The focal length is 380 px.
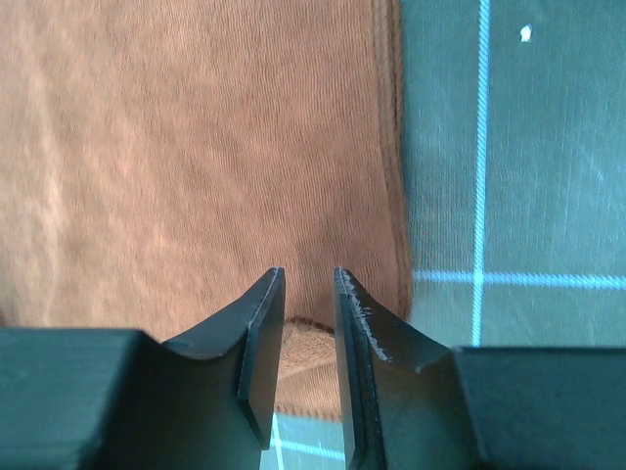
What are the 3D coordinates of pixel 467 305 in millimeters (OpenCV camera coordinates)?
(64, 30, 160)

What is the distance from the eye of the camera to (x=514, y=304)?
0.153 metres

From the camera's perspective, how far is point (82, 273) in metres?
0.232

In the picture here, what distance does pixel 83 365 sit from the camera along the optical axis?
32 millimetres

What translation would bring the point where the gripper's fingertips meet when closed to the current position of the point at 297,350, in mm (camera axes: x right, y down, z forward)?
(-5, 38, 36)

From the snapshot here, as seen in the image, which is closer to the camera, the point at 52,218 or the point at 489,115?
the point at 489,115

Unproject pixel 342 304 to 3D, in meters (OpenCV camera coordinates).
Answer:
(0.009, 0.022, 0.120)

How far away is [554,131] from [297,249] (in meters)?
0.111

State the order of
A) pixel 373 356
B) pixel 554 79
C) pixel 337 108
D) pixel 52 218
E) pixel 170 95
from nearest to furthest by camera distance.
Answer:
pixel 373 356 < pixel 554 79 < pixel 337 108 < pixel 170 95 < pixel 52 218

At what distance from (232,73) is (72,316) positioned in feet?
0.630

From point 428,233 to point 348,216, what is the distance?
1.34 inches

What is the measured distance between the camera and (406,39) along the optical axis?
13.9cm

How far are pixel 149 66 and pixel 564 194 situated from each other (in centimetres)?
18.4

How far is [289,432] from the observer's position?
8.37 inches

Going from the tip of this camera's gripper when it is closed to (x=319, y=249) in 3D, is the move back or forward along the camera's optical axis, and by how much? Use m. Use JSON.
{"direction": "forward", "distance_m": 0.025}

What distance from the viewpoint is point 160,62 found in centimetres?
17.4

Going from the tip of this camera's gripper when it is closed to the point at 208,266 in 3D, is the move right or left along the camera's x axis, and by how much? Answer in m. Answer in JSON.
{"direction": "left", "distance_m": 0.052}

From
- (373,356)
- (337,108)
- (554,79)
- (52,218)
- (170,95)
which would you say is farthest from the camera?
(52,218)

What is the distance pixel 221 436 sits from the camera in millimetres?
64

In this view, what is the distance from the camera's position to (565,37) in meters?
0.124

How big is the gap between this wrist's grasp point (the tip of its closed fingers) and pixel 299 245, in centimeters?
3.1

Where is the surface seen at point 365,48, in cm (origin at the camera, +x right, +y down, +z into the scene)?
(1.9, -7.1, 14.5)

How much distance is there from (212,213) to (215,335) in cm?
11.6

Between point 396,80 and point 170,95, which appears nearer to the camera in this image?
point 396,80

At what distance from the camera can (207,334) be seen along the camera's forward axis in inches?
3.18

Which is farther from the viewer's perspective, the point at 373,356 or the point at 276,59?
the point at 276,59

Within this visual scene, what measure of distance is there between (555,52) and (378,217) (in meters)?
0.083
